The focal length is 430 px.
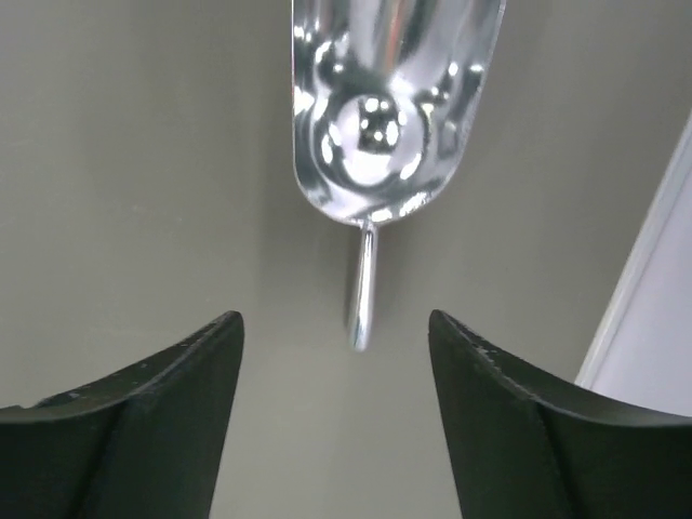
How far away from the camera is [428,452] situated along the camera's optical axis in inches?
9.43

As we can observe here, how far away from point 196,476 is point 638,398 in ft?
0.730

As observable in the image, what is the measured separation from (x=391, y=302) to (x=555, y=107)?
0.110 m

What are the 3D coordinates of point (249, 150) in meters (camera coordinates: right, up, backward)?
(-0.039, 0.045, -0.170)

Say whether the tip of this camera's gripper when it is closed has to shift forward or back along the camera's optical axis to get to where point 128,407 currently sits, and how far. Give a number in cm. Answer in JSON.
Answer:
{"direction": "back", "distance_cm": 7.8}

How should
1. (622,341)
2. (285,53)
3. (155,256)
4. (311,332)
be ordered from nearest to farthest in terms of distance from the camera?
1. (285,53)
2. (155,256)
3. (311,332)
4. (622,341)

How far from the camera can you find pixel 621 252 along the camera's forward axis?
20.8 cm

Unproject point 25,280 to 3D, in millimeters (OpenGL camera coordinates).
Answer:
(-136, -7, -178)

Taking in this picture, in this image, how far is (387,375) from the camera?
21.7cm

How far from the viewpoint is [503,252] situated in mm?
200

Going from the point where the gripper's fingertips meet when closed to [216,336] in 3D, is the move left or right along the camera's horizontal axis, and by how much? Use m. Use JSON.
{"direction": "left", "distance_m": 0.032}

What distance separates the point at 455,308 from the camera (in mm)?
207

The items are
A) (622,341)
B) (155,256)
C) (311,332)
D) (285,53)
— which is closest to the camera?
(285,53)

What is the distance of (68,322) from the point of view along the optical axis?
18.7 centimetres

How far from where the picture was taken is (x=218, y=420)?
0.118 m

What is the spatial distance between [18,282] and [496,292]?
215mm

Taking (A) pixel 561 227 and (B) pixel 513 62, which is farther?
(A) pixel 561 227

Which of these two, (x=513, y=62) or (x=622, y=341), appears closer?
(x=513, y=62)

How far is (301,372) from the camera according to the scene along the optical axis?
210 millimetres

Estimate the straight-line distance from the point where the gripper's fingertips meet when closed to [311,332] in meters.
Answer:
0.057

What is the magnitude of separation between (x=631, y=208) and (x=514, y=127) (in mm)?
75

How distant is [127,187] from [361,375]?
138 mm

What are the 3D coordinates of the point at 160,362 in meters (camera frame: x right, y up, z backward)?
(-0.042, -0.023, -0.096)

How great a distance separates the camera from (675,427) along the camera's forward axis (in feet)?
0.135

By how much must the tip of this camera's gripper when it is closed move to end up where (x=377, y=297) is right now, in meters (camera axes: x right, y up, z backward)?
(0.019, 0.004, -0.051)

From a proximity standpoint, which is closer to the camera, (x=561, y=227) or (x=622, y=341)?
(x=561, y=227)

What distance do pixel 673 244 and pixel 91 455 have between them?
25.1cm
